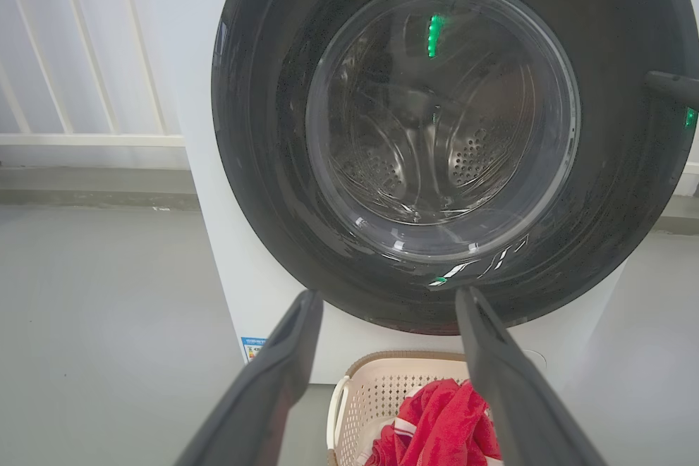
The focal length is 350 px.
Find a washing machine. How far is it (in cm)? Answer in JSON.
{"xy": [436, 148], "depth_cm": 43.7}
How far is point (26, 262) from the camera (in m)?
0.95
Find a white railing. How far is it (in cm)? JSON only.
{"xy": [161, 139], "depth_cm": 123.6}
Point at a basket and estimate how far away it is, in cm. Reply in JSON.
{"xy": [386, 373], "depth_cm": 54.3}
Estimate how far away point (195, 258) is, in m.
1.00
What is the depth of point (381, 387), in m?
0.55
